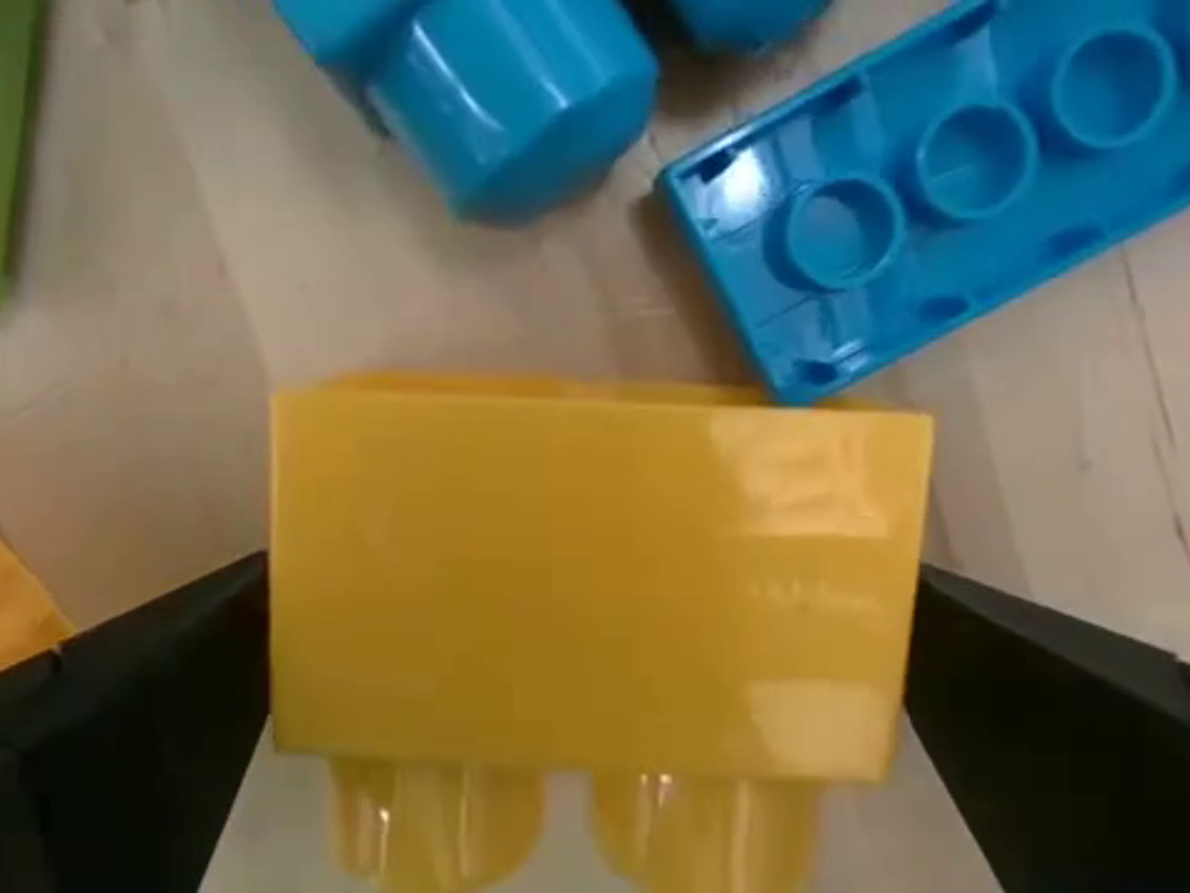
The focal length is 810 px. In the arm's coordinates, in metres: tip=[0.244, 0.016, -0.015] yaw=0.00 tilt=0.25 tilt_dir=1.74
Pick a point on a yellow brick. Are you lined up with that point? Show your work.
Yellow brick: at (601, 596)
Going straight down, the gripper lands at: (589, 588)
Offset right in the image ~ 0.000 m
Offset up in the image ~ 0.007 m
Image right, in the arm's axes = (cos(yaw), sin(yaw)) = (cos(0.00), sin(0.00)) = (1.000, 0.000)
Image up, in the arm's axes = (-sin(yaw), cos(yaw)) = (0.000, 1.000)
Move = offset right * image right + offset up * image up = 0.000 * (1.000, 0.000) + 0.007 * (0.000, 1.000) = (0.000, 0.007) m
Target = tip + move = (0.244, 0.016) + (0.000, 0.007) = (0.244, 0.023) m
Length of the move = sqrt(0.000**2 + 0.007**2) = 0.007 m
Lined up (within 0.02 m)? 0.007 < 0.02, so yes
